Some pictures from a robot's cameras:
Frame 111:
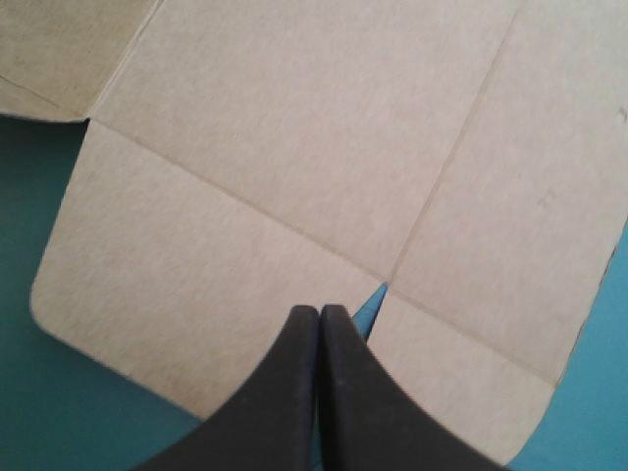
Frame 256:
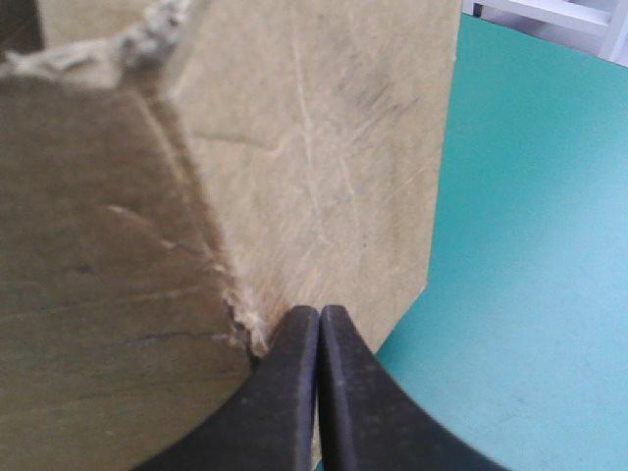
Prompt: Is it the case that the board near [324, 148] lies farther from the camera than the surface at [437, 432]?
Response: Yes.

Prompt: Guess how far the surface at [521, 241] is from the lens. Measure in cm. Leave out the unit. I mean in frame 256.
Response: 30.1

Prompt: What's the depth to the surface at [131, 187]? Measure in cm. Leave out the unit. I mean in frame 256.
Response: 7.9

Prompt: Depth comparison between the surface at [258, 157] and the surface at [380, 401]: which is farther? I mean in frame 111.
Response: surface at [258, 157]

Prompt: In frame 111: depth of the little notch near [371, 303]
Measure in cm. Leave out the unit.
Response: 25.4

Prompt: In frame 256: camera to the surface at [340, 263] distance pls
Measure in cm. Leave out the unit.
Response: 14.4

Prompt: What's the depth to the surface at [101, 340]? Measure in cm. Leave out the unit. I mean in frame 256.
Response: 10.1

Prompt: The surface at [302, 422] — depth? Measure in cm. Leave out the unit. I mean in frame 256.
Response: 7.1

